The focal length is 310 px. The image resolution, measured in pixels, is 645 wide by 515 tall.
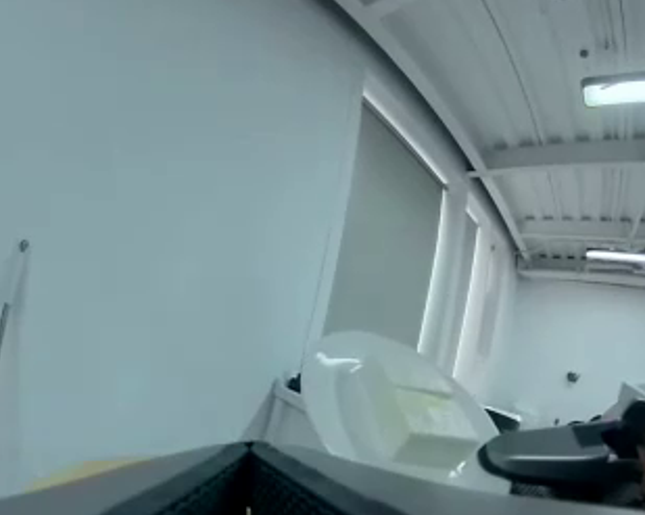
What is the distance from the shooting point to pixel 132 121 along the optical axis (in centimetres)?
84.8

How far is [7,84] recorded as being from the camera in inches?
21.87

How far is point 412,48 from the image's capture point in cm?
194.0

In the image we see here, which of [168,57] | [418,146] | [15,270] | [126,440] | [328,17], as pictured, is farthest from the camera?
[418,146]

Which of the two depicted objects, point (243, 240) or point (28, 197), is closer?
point (28, 197)

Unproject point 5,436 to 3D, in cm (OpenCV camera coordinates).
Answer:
(-87.3, 49.9, 51.3)

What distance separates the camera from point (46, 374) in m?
0.634

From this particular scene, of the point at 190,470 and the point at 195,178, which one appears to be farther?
the point at 195,178

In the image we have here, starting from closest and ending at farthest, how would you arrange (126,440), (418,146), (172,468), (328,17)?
(172,468)
(126,440)
(328,17)
(418,146)

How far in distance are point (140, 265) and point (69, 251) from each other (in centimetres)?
22.2

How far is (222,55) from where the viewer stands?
43.19 inches

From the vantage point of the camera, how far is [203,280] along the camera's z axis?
3.425 ft

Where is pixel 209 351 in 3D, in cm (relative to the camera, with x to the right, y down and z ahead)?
(-40.4, 34.3, 105.6)

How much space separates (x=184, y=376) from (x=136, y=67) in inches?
42.55

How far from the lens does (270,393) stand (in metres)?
1.279

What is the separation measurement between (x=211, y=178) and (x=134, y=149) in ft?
0.953

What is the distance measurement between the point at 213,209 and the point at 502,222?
404.1 centimetres

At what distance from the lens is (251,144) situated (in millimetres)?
1205

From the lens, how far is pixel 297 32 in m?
1.411

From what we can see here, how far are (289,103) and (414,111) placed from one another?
1.374m

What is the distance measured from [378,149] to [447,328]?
1.966m

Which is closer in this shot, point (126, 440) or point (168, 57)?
point (126, 440)

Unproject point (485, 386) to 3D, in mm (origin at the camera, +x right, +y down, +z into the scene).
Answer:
(2482, 1838, 4360)
